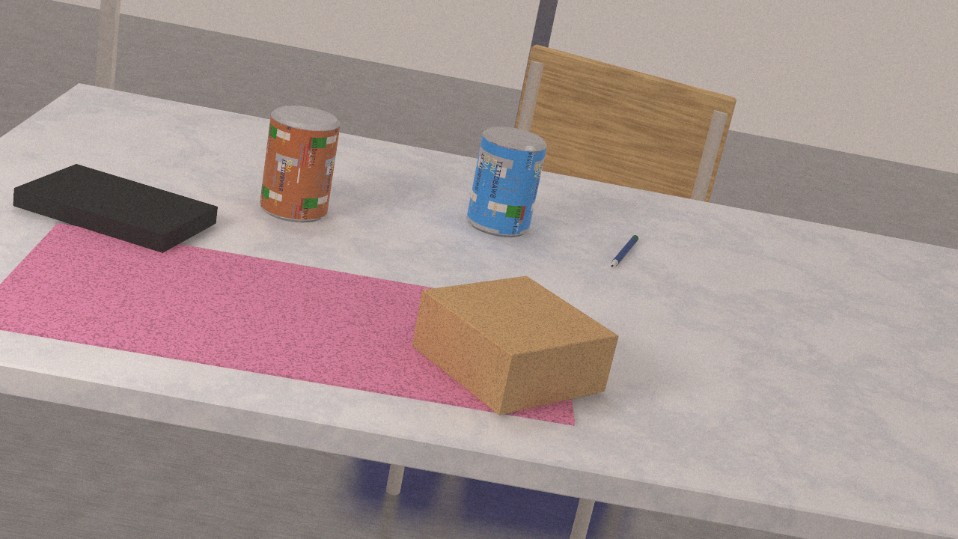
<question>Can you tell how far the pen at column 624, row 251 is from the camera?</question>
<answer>About 141 centimetres from the camera.</answer>
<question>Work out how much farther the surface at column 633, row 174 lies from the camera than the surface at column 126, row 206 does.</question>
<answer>125 centimetres more distance.</answer>
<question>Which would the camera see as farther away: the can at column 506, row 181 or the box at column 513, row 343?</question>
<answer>The can, I'd say.</answer>
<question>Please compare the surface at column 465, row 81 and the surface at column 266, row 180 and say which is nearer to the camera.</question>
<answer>That would be the surface at column 266, row 180.</answer>
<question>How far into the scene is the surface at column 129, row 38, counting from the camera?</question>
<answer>The depth is 528 centimetres.</answer>
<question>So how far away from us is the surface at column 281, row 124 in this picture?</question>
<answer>It's 129 centimetres away.</answer>
